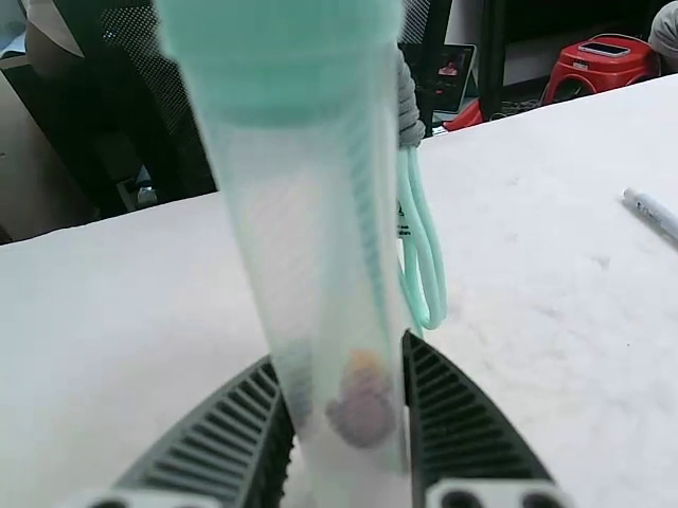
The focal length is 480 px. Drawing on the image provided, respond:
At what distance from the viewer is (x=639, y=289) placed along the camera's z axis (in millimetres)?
268

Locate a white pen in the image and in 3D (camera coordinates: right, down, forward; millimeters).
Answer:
[652,215], at (202, -26, 311)

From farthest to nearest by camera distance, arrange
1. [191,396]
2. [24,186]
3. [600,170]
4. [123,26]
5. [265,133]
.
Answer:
[24,186] → [123,26] → [600,170] → [191,396] → [265,133]

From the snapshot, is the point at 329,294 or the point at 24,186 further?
the point at 24,186

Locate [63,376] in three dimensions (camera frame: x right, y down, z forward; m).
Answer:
(-0.167, 0.073, 0.290)

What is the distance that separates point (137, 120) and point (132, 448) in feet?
1.818

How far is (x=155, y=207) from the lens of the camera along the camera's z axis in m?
0.433

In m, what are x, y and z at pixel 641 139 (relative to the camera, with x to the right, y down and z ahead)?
(0.242, -0.094, 0.385)

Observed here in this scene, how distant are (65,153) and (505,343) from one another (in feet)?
4.206

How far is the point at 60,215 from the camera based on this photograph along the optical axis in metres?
1.145

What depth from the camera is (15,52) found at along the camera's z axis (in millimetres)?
1087

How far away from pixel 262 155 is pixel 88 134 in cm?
130.6

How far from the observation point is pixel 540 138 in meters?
0.414

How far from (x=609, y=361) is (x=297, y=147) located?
0.729 feet

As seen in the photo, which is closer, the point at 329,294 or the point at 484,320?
the point at 329,294

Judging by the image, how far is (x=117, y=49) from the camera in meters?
0.609

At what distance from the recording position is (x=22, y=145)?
41.14 inches

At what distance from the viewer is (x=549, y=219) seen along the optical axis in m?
0.328
